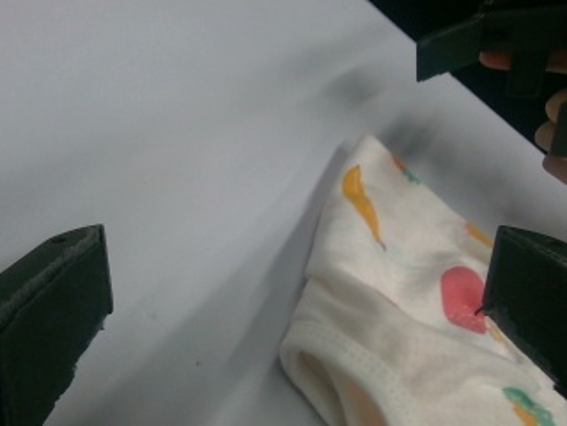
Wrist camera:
The range from the camera to pixel column 341, row 34 is 32.0 centimeters.
Along the camera's viewing axis, the cloth located at column 408, row 300 is 16.3 centimeters out.
Between pixel column 158, row 220 and pixel column 468, row 96, the greater distance from the camera belongs to pixel column 468, row 96.
In terms of distance to the camera, between pixel column 101, row 165 and pixel column 472, row 93 the larger belongs to pixel column 472, row 93.
In this image, the depth of pixel column 256, row 185 is roughly 17.5 centimeters.
Measured in 3D, the distance from the cloth located at column 408, row 300 to pixel column 468, row 96 is 29.6 centimeters.
